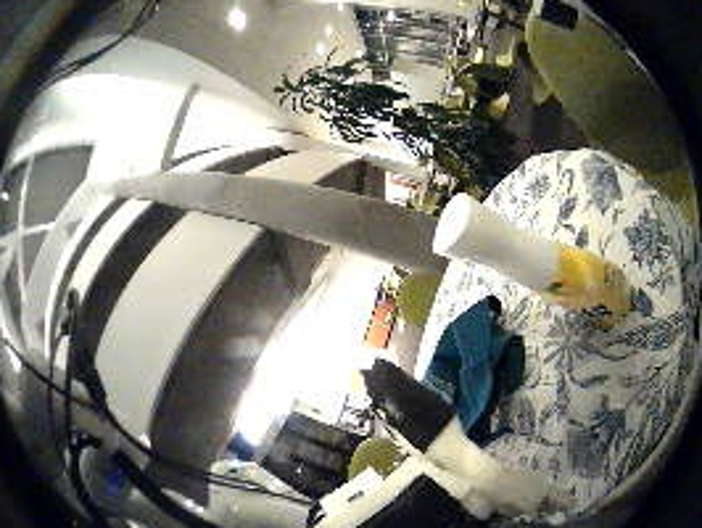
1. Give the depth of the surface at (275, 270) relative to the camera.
2.59 m
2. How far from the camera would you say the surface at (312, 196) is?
2.03 m
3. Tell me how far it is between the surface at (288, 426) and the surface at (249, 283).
2.94 m
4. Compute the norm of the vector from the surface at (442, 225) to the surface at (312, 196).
2.04 m
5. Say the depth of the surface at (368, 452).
0.83 m
